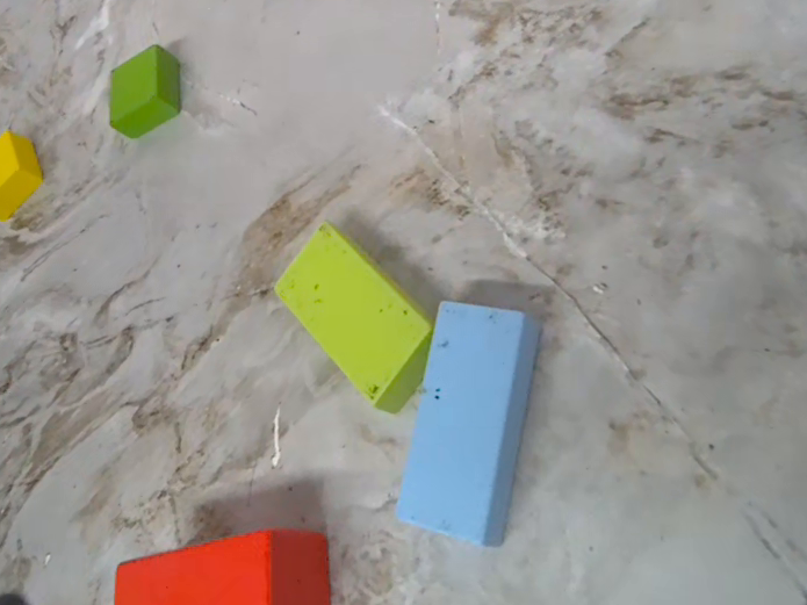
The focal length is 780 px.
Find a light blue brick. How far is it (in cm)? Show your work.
Location: (469, 423)
Opposite edges: (418, 413), (521, 433)
Apparent size = √((521 − 418)² + (433 − 413)²) = 105 px
Physical size ≈ 3.0 cm
Distance = focal length × physical size ÷ apparent size = 780 × 3.0 ÷ 105 = 22.3 cm
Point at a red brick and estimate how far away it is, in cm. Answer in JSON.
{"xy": [220, 603], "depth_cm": 22.0}
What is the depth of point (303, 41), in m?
0.334
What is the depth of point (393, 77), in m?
0.302
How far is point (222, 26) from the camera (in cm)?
36.4
